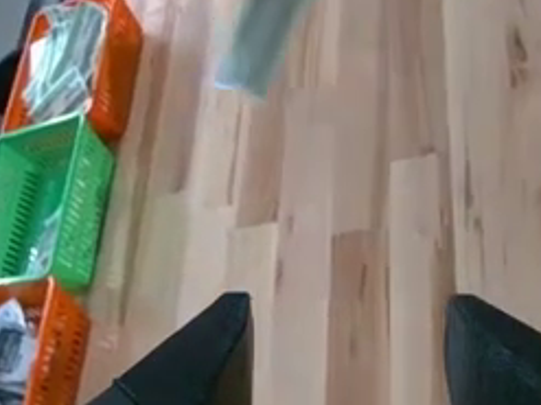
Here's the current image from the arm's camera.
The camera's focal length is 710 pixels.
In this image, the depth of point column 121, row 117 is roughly 26.1 inches.
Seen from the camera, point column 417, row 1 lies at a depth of 21.8 inches.
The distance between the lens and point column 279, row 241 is 20.5 inches.
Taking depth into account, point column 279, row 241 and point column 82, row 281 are 7.0 inches apart.
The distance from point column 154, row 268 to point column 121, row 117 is 6.5 inches.
